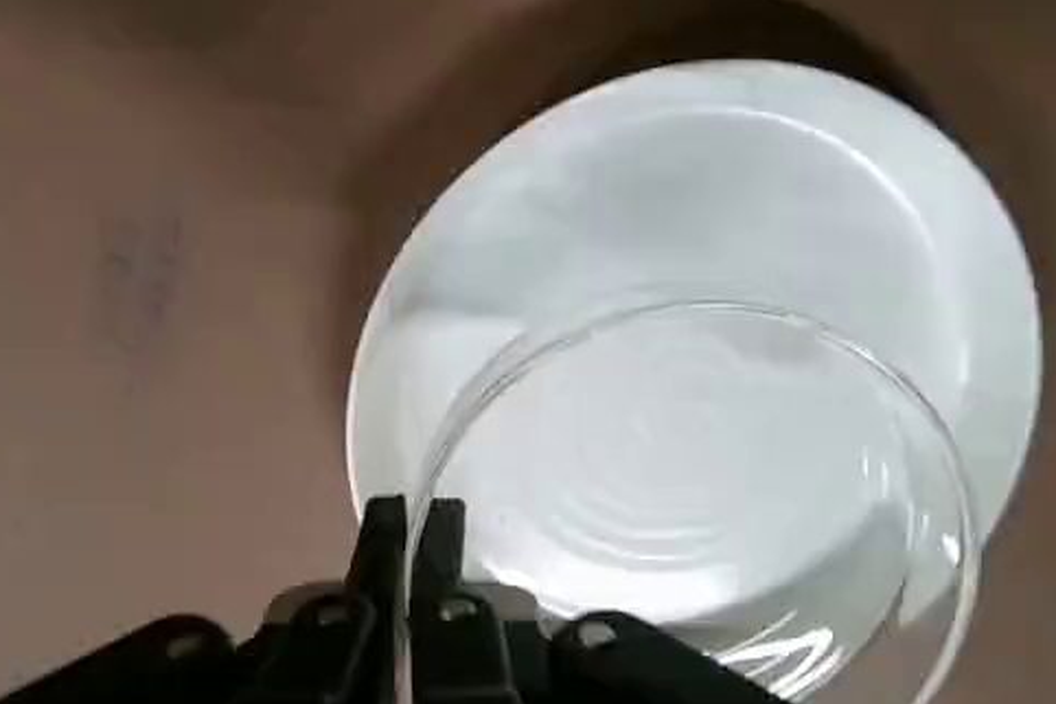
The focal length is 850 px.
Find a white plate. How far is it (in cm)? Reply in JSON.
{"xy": [783, 185], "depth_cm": 22.3}
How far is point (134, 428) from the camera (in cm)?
22.1
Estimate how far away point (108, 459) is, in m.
0.222
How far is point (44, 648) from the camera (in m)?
0.232
